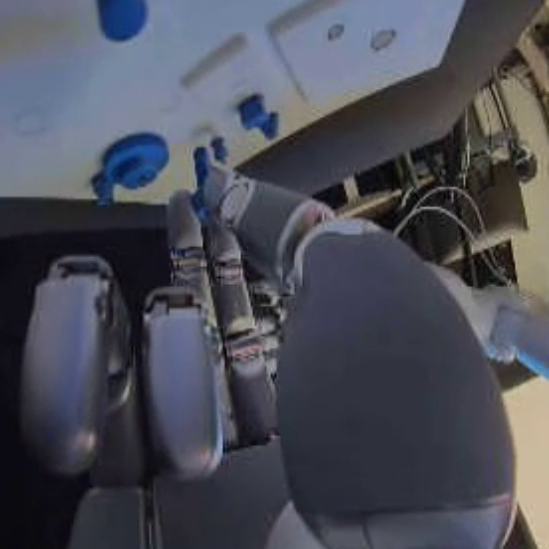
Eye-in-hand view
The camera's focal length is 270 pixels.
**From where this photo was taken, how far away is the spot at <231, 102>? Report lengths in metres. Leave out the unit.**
0.208

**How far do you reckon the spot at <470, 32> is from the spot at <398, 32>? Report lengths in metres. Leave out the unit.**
0.105

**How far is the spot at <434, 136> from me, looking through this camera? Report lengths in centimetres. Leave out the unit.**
54.3

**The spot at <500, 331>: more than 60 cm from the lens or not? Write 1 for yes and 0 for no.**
0

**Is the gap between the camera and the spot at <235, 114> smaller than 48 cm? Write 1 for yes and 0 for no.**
1

